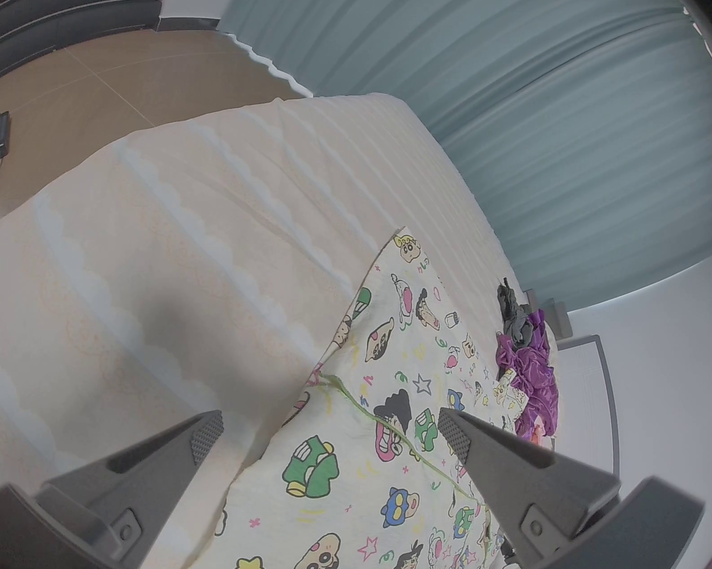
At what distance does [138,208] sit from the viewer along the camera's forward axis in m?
0.11

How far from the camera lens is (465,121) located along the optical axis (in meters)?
1.07

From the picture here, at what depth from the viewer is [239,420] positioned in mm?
116

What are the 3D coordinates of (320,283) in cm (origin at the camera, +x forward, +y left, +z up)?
(20.3, 3.1, 0.1)

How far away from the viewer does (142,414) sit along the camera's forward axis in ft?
0.26

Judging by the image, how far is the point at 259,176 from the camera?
19.8 cm

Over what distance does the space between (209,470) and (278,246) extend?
0.550 ft

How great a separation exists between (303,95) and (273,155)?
150.5 centimetres

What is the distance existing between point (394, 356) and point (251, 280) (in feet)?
0.50

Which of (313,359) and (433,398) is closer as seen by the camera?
(313,359)

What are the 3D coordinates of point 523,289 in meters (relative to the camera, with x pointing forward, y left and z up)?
(1.652, -1.337, -0.025)

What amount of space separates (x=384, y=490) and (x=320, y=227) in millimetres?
254

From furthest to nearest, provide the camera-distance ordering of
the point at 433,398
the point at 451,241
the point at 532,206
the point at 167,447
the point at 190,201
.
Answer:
the point at 532,206 → the point at 451,241 → the point at 433,398 → the point at 190,201 → the point at 167,447

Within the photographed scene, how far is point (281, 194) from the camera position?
0.21 m

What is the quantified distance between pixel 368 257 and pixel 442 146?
51.54 inches

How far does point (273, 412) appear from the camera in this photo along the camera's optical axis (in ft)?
0.43

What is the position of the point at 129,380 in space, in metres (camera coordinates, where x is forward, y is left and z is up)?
(0.081, 0.118, -0.050)

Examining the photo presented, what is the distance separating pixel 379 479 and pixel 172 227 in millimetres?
254

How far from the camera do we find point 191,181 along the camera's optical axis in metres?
0.15

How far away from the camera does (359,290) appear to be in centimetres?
23.2

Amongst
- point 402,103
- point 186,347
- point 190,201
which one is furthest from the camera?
point 402,103

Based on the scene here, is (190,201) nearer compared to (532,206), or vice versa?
(190,201)

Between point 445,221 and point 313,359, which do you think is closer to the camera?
point 313,359
